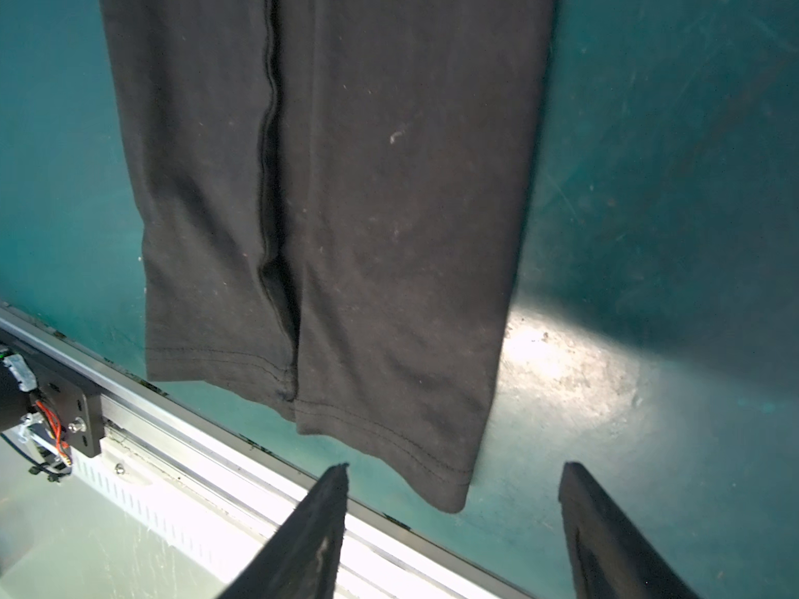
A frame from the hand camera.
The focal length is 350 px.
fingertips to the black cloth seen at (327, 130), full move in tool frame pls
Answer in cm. 5.4 cm left, 7.8 cm up and 11.5 cm forward to reach the black cloth seen at (327, 130).
